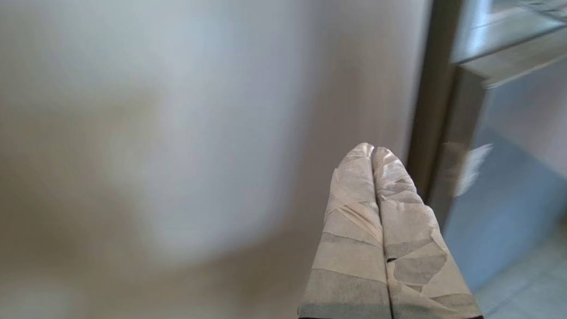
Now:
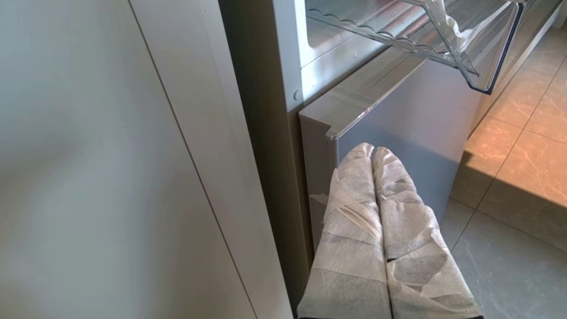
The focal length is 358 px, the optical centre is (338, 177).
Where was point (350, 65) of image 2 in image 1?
[513, 38]
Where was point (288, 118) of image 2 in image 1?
[448, 68]
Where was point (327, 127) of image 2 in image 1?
[484, 79]
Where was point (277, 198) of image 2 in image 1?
[414, 142]
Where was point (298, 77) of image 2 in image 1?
[466, 36]
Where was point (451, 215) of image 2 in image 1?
[556, 237]
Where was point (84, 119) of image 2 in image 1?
[333, 22]
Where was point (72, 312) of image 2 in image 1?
[275, 161]
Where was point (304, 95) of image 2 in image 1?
[467, 53]
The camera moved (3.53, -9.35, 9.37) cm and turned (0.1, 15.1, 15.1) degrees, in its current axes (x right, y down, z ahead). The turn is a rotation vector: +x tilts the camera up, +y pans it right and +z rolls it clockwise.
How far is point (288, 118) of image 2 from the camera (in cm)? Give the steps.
Match in image 1: (448, 68)
Lens distortion: small
Without the rotation = (448, 68) rotated by (-0.1, -15.1, -15.1) degrees = (321, 60)
Parallax in y = 60 - 118 = -58 px
Pixels from centre = 60 - 177 = -117 px
Depth = (focal length · move down - pixels from centre · move ahead) / parallax = (358 · (-9.35) - (-117) · 9.37) / (-58) = (-3347.3 - (-1096.29)) / (-58) = -2251.01 / (-58) = 38.8 cm
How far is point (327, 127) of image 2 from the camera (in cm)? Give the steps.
Match in image 1: (484, 79)
Lens distortion: small
Without the rotation = (484, 79) rotated by (-0.1, -15.1, -15.1) degrees = (356, 65)
Parallax in y = 65 - 127 = -62 px
Pixels from centre = 65 - 177 = -112 px
Depth = (focal length · move down - pixels from centre · move ahead) / parallax = (358 · (-9.35) - (-112) · 9.37) / (-62) = (-3347.3 - (-1049.44)) / (-62) = -2297.86 / (-62) = 37.1 cm
